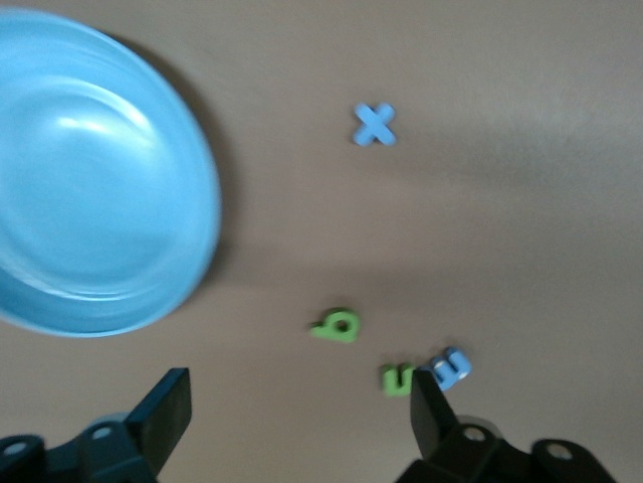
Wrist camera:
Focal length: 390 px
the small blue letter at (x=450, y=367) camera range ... 0.298 m
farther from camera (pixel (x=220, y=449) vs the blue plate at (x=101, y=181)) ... Pixel (x=220, y=449)
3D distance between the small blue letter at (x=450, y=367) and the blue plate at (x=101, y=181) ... 0.282 m
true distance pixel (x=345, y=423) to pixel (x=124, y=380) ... 0.180 m
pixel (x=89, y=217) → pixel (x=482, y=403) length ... 0.326 m
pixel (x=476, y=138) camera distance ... 0.252 m
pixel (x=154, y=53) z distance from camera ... 0.235 m
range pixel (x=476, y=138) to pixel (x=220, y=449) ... 0.314 m
